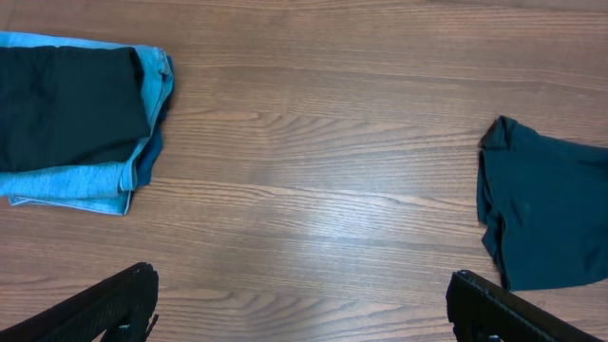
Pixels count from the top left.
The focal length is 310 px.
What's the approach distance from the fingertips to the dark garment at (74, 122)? approximately 31 cm
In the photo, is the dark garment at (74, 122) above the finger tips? yes
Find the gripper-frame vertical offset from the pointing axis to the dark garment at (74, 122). 4 cm down
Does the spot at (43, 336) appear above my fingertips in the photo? no
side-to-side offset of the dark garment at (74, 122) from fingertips 30 cm left
